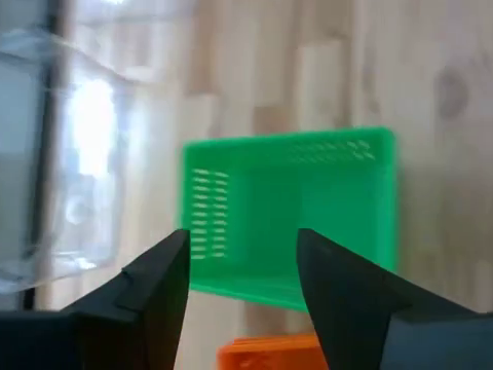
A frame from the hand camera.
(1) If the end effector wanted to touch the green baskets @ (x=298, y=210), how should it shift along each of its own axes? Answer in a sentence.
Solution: Shift 0.060 metres to the right, 0.064 metres down and 0.174 metres forward.
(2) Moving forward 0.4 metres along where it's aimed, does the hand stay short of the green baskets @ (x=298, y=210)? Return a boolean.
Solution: False
